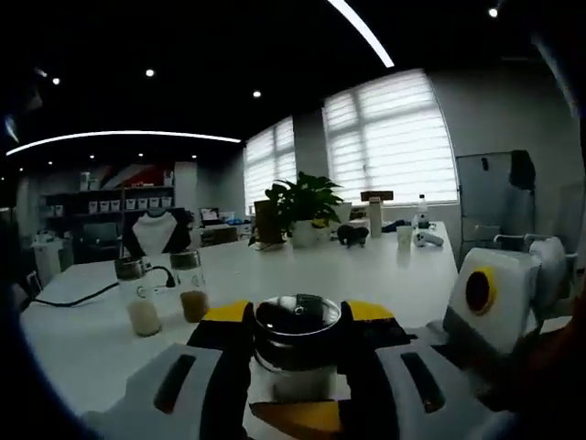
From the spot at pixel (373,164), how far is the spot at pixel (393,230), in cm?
141.5 cm
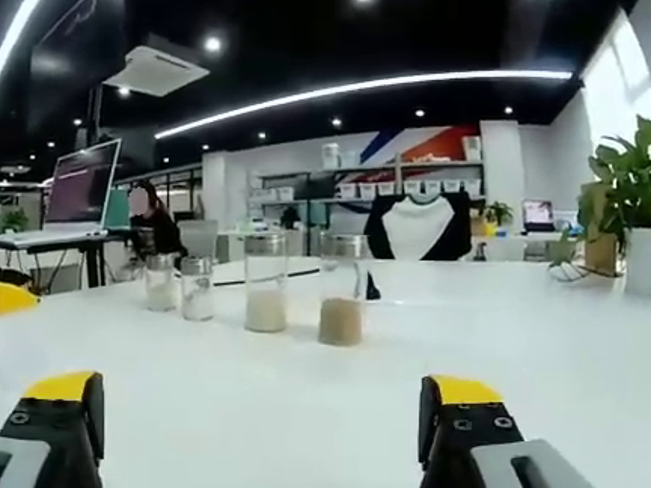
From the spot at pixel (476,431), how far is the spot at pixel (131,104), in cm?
527.1 cm
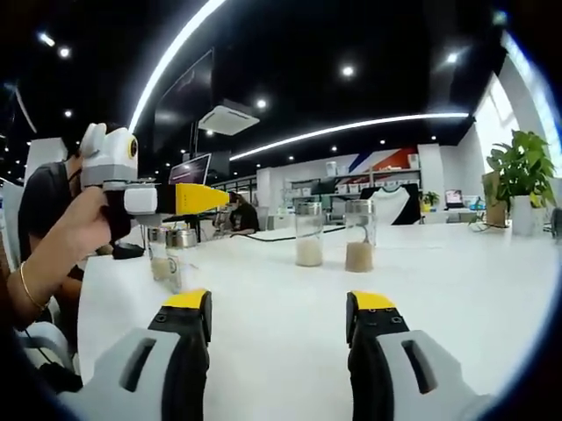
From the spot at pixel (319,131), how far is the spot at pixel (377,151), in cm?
215.7 cm
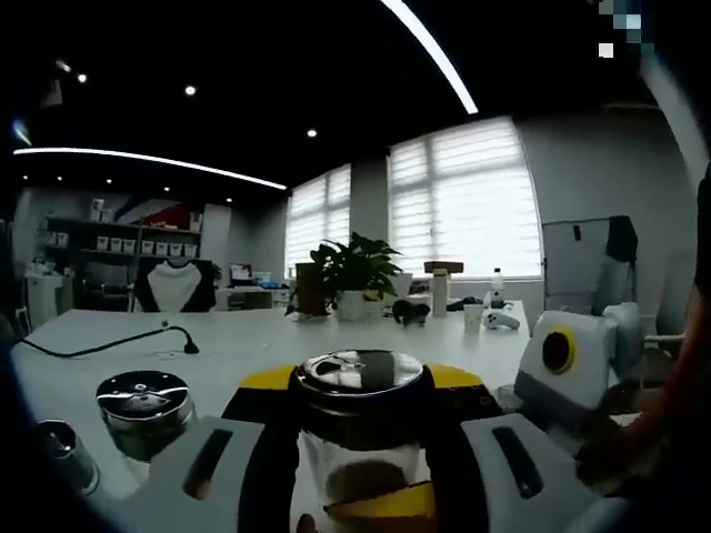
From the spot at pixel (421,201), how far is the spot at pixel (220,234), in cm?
433.9 cm
